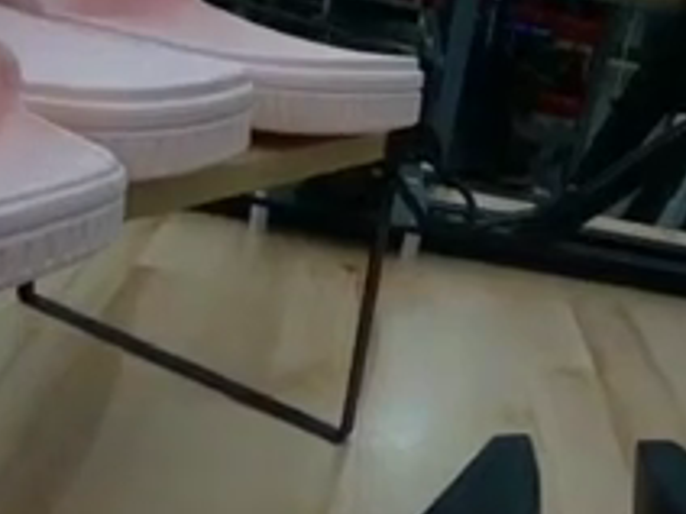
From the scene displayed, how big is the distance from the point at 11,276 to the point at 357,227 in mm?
535

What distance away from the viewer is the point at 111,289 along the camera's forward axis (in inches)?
23.65

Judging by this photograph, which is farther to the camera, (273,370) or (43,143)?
(273,370)

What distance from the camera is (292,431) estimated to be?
0.48 meters

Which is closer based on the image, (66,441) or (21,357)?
(66,441)

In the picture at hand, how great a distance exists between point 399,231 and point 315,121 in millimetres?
386

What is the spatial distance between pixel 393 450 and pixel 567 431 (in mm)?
103

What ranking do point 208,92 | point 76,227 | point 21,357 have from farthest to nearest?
point 21,357
point 208,92
point 76,227

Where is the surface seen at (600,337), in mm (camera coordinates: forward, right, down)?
(655, 165, 52)

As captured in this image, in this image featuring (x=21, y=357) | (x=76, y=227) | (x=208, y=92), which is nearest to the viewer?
(x=76, y=227)

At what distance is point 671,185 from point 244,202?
314mm

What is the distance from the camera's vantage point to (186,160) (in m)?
0.30

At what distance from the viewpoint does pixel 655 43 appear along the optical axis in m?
2.26

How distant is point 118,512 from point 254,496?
0.05 m

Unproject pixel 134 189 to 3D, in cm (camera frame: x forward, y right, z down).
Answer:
(29.1, -5.4, -1.8)

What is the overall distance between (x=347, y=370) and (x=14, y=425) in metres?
0.17

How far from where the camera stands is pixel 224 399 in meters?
0.50

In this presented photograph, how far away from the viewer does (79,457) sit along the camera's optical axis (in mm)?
436

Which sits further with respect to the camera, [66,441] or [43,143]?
[66,441]

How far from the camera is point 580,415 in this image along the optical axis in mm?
544

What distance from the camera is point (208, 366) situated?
0.53 meters

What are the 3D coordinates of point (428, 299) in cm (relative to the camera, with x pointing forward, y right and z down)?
(66.7, 5.6, 2.7)

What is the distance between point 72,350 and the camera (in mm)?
522
